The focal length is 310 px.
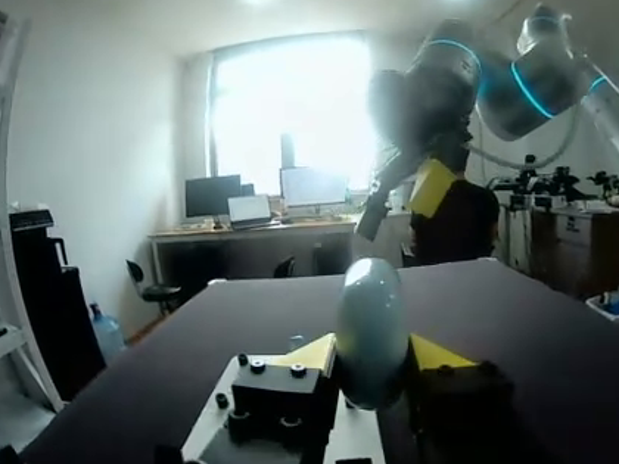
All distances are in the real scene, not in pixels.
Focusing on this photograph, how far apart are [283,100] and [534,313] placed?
286.0 cm

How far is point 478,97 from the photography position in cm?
35.9

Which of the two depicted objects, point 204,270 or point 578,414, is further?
point 204,270

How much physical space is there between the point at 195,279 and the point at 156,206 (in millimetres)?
725

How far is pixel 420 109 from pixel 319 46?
2.922 meters

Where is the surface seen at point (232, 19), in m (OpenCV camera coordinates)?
(-0.785, -1.838, 2.233)

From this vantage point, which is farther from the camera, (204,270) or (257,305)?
(204,270)

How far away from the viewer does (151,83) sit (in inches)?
90.78

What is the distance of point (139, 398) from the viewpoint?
0.266 metres

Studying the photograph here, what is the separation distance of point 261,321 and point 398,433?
307mm

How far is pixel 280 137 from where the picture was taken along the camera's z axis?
2.797m

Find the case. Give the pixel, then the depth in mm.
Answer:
[370, 332], 84 mm

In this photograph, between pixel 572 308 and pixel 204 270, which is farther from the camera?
pixel 204 270

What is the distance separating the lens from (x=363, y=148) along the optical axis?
272.6cm

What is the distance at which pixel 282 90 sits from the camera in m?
2.769

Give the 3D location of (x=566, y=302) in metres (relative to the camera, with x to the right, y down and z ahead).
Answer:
(0.379, 0.115, 0.340)

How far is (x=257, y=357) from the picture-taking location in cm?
35.6

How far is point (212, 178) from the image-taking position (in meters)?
2.578
